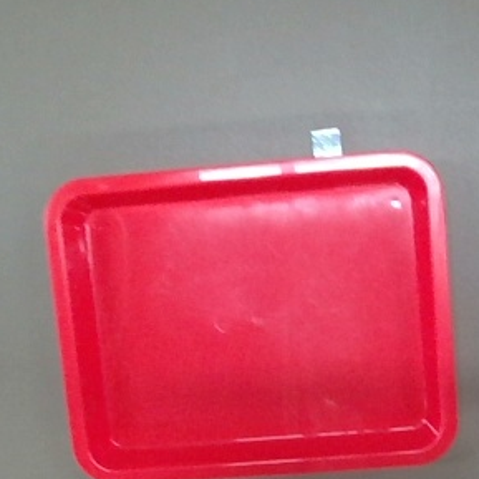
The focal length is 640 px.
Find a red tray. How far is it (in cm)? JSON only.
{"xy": [256, 322], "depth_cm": 56.9}
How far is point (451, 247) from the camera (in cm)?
56.0
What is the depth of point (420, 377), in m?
0.57
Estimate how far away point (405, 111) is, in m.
0.55
